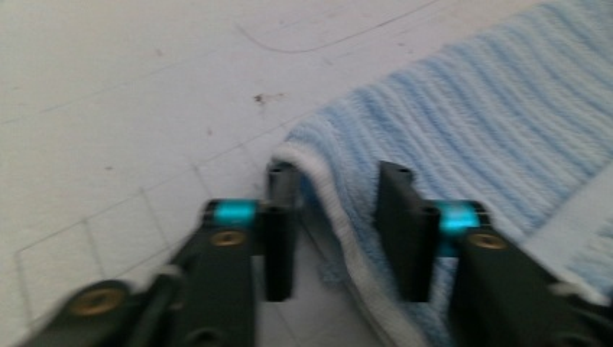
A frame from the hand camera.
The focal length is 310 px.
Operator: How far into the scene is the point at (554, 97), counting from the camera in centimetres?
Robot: 15.8 cm
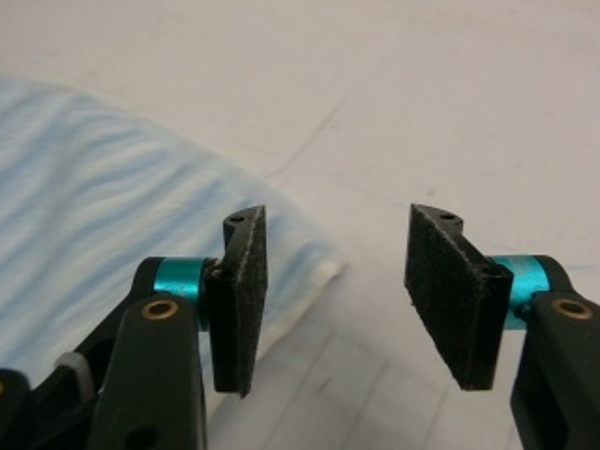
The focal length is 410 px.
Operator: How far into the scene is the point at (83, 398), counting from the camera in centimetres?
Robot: 6.2 cm
